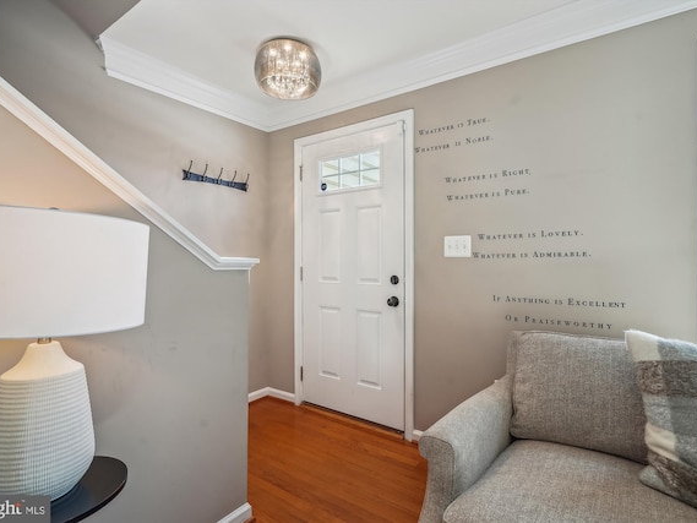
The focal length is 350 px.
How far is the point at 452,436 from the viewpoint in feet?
3.72

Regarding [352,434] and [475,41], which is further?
[352,434]

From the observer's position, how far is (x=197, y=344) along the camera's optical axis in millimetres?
1453

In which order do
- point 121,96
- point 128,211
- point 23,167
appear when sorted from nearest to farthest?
1. point 23,167
2. point 128,211
3. point 121,96

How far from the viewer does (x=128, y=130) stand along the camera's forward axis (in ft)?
7.28

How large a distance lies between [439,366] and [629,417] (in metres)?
1.03

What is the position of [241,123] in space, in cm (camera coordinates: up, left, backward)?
(112, 86, -286)

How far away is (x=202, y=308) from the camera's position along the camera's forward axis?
57.8 inches

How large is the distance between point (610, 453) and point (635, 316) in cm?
69

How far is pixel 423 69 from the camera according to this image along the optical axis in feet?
7.22

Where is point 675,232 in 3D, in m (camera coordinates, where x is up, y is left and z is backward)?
(0.13, -1.46, -1.53)

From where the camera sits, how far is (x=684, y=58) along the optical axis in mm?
1510

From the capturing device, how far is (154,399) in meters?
1.32

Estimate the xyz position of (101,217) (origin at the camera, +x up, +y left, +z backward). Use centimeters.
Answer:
(10, 56, -81)

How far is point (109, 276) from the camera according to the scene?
2.72ft

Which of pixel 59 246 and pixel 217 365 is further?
pixel 217 365

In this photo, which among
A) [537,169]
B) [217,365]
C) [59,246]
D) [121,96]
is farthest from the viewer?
[121,96]

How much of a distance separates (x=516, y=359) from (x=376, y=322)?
3.39ft

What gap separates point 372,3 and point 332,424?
256 centimetres

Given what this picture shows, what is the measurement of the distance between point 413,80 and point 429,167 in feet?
1.90

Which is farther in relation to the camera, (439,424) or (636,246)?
(636,246)

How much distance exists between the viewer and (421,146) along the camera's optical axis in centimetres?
225

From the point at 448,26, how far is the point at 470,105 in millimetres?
433
